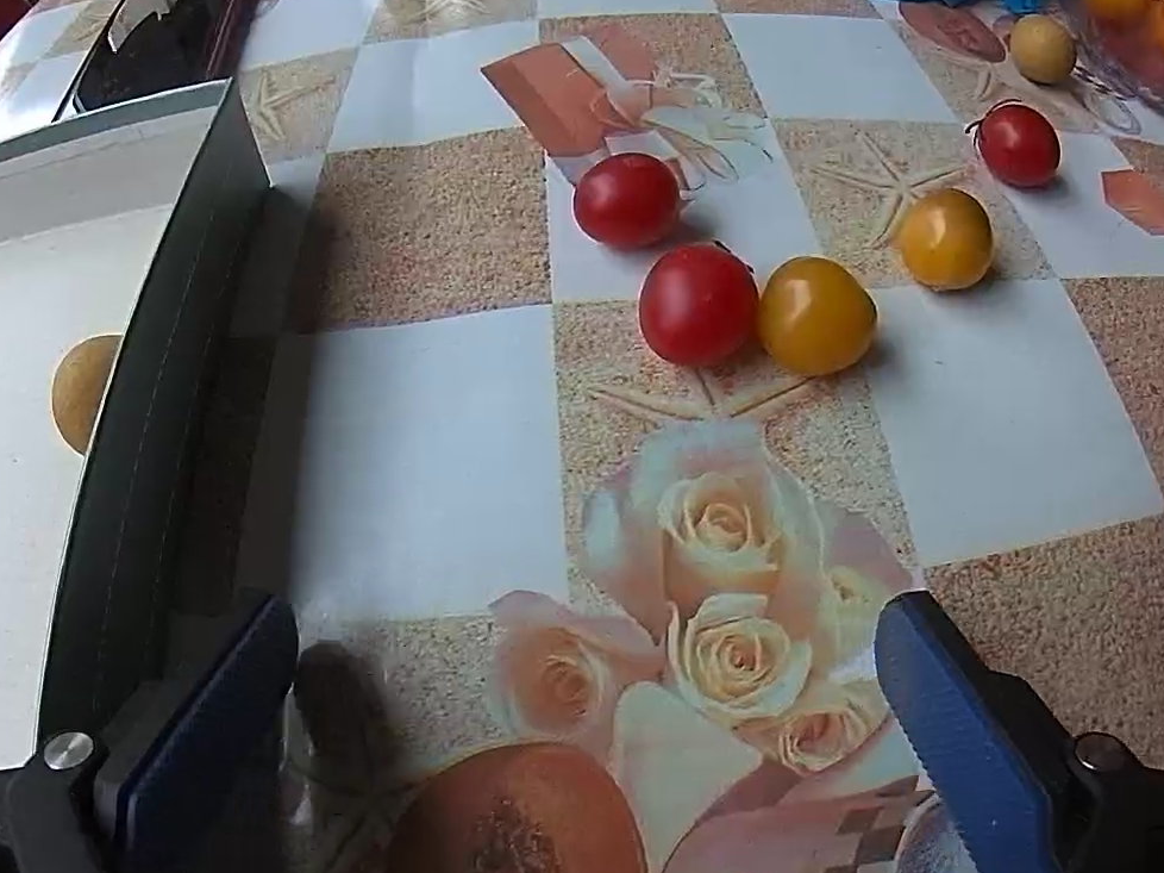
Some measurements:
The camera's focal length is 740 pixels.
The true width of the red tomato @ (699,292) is 0.022 m.
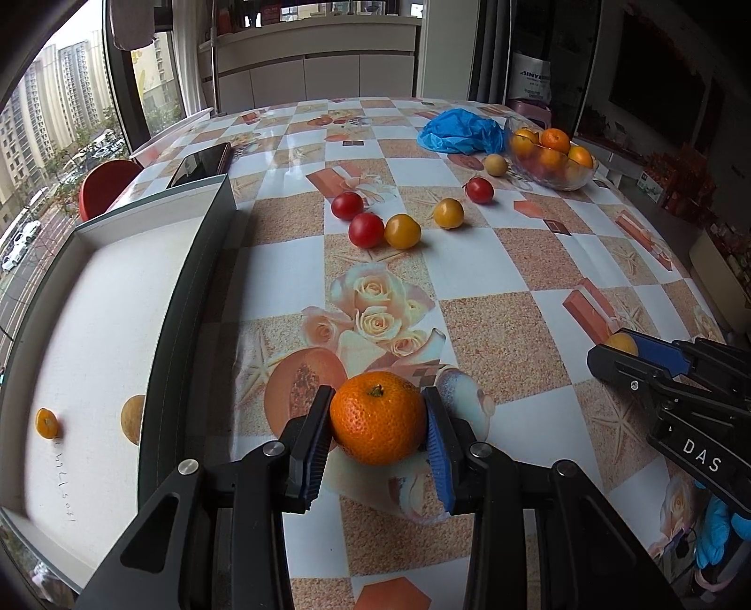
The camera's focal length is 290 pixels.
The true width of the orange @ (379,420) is 0.034 m.
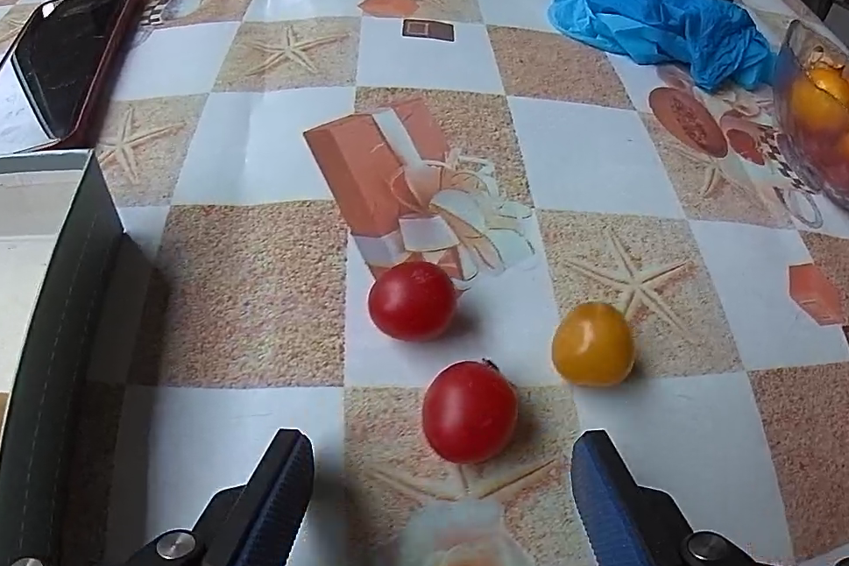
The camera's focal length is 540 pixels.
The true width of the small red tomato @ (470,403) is 0.022 m.
